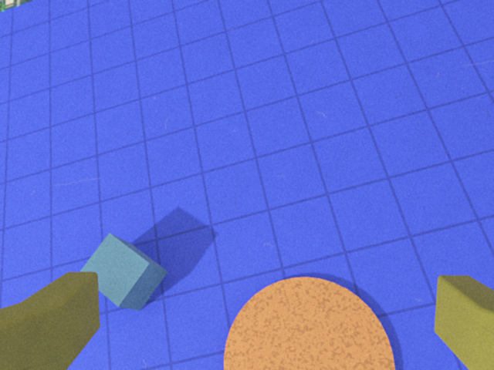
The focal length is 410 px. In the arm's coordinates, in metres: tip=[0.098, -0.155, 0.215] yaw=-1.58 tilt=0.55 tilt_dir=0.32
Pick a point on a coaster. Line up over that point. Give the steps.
Coaster: pixel (307, 330)
Spot straight below the gripper: (305, 326)
Gap right in the picture ~ 0.001 m
Gap up in the picture ~ -0.002 m
Picture right, in the arm's axes = (cos(yaw), sin(yaw)) = (cos(-1.58), sin(-1.58)) = (-0.009, -1.000)
Picture up, in the arm's axes = (-sin(yaw), cos(yaw)) = (1.000, -0.009)
Move = gap right * picture right + gap up * picture up = 0.001 * (-0.009, -1.000) + (-0.002) * (1.000, -0.009) = (-0.002, -0.001) m
New position = tip + move = (0.098, -0.155) + (-0.002, -0.001) = (0.096, -0.156) m
Length of the move = sqrt((-0.002)**2 + (-0.001)**2) = 0.002 m
Already lined up (within 0.02 m)? 0.002 < 0.02, so yes
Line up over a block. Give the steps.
Block: pixel (124, 273)
Spot straight below the gripper: (305, 326)
Gap right in the picture ~ -0.106 m
Gap up in the picture ~ 0.030 m
Picture right, in the arm's axes = (cos(yaw), sin(yaw)) = (cos(-1.58), sin(-1.58)) = (-0.009, -1.000)
Picture up, in the arm's axes = (-sin(yaw), cos(yaw)) = (1.000, -0.009)
Move = gap right * picture right + gap up * picture up = -0.106 * (-0.009, -1.000) + 0.030 * (1.000, -0.009) = (0.031, 0.106) m
New position = tip + move = (0.098, -0.155) + (0.031, 0.106) = (0.129, -0.049) m
Length of the move = sqrt(0.031**2 + 0.106**2) = 0.110 m
Already lined up (within 0.02 m)? 0.110 >= 0.02, so no
